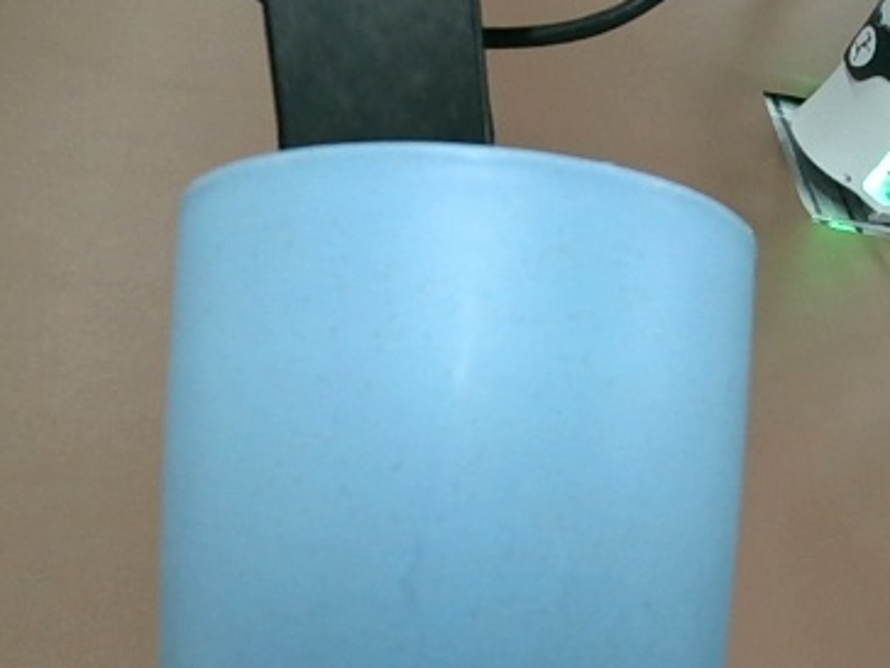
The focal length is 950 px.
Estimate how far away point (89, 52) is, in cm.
72.8
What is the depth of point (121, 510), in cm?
51.0
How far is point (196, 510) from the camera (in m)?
0.106
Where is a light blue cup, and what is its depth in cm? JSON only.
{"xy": [456, 419], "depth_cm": 9.7}
